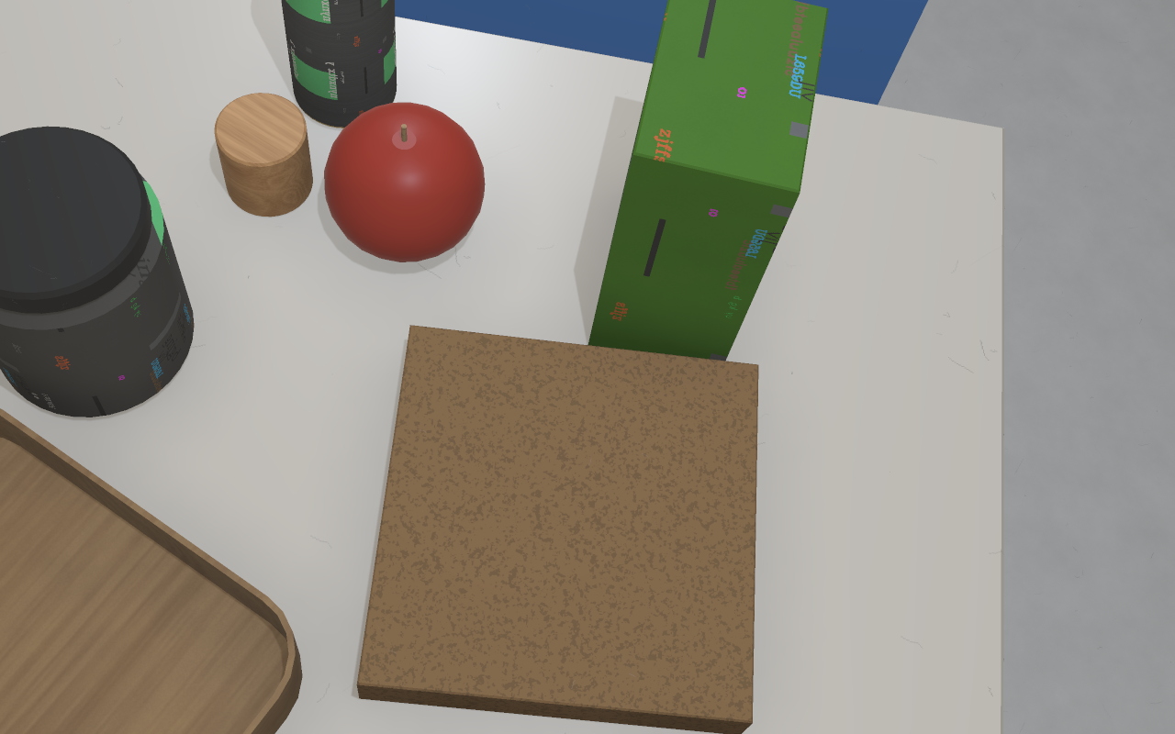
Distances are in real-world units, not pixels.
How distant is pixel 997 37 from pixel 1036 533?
0.69 metres

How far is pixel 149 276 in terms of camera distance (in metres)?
0.56

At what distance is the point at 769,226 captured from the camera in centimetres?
54.4

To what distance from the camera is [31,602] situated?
22.76 inches

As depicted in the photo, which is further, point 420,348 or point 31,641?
point 420,348

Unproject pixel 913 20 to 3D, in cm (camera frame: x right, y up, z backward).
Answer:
(25.0, 26.6, -105.1)

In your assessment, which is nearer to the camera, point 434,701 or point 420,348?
point 434,701

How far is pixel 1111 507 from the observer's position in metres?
1.52

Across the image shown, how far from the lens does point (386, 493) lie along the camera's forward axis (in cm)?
59.2

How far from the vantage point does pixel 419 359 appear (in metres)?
0.62

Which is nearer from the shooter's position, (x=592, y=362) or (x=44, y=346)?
(x=44, y=346)

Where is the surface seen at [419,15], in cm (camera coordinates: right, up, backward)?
(-13.8, 28.9, -112.5)

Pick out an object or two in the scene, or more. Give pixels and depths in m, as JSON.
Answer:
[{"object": "jar", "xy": [85, 276], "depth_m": 0.529}, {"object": "cylinder", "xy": [264, 154], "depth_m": 0.639}]

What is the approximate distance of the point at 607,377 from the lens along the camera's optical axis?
2.060ft

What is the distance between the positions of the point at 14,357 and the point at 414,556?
185mm

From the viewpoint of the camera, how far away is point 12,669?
1.854ft

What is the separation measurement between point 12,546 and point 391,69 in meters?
0.29

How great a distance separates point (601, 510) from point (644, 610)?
48 mm
